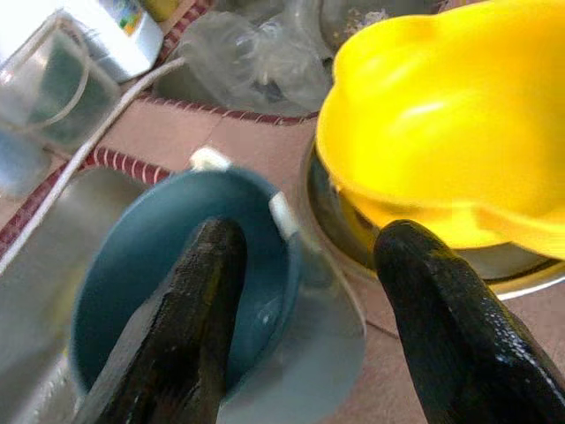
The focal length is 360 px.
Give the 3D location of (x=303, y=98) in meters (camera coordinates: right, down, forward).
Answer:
(0.024, -0.151, 0.478)

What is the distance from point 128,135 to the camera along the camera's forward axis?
373 millimetres

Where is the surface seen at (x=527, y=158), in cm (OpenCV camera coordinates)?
(10.7, -2.3, 15.7)

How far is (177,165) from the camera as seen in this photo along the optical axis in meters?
0.307

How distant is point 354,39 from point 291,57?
0.316 meters

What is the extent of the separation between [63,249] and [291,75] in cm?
35.8

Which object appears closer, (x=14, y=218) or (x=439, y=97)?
(x=439, y=97)

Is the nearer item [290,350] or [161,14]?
[290,350]

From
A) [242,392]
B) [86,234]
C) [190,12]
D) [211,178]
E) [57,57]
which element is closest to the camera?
[242,392]

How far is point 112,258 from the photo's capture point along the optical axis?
0.472 ft

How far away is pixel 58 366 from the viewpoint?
442 mm

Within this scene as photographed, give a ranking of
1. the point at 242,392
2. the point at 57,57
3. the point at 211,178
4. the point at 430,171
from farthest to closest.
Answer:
the point at 57,57 → the point at 430,171 → the point at 211,178 → the point at 242,392

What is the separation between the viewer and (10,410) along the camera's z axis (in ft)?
1.373

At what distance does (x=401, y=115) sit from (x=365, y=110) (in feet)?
0.065

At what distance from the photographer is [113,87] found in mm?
393

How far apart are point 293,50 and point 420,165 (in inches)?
14.55

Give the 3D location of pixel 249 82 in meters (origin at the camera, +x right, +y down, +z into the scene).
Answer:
(-0.048, -0.170, 0.471)

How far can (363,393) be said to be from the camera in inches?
6.14

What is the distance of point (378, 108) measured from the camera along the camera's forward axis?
7.32 inches

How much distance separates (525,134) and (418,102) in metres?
0.052

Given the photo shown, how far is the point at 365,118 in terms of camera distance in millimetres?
183

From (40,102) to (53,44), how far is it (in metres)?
0.060

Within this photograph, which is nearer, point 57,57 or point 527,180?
point 527,180
